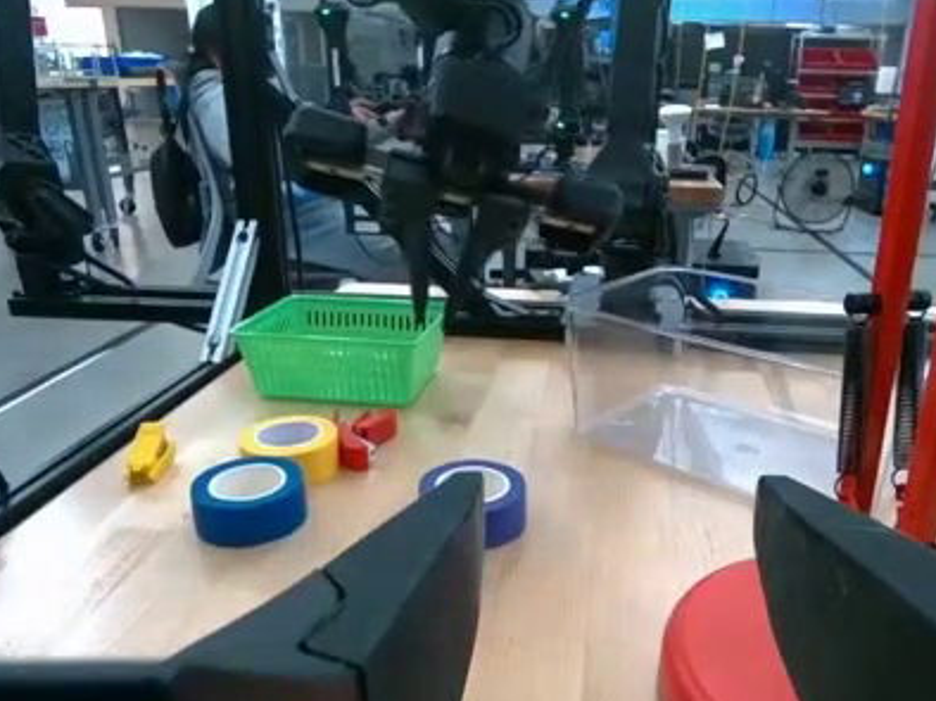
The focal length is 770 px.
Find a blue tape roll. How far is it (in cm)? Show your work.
Location: (243, 490)
Opposite edges: (193, 502), (305, 502)
Apparent span = 305 - 193 = 112 px
True span ~ 5.8 cm
Depth = focal length * true span / apparent span = 770 * 5.8 / 112 = 39.9 cm
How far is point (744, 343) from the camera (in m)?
0.75
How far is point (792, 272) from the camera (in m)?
3.47
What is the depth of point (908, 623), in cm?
6.9
